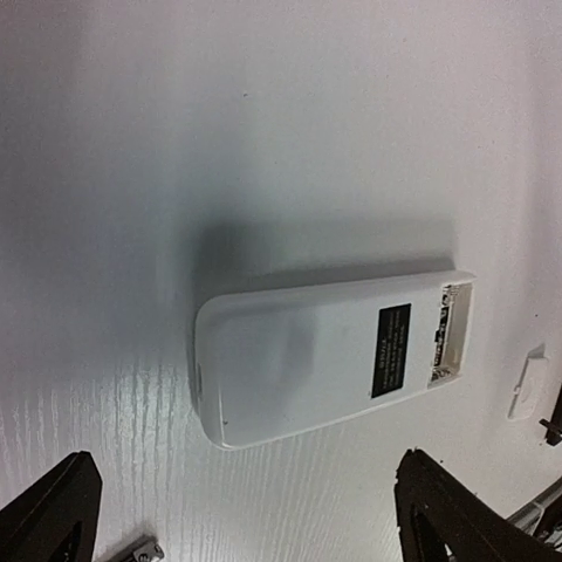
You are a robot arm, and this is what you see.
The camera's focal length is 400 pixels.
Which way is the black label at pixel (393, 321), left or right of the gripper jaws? right
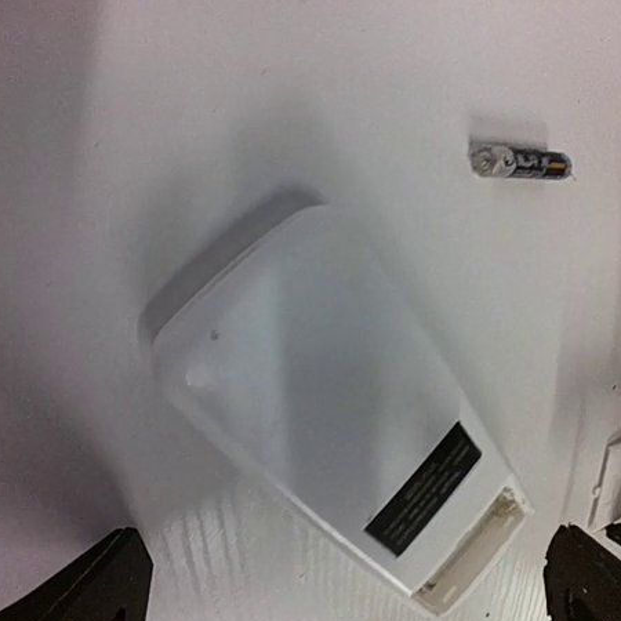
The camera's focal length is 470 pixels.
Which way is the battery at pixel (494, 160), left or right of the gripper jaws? right
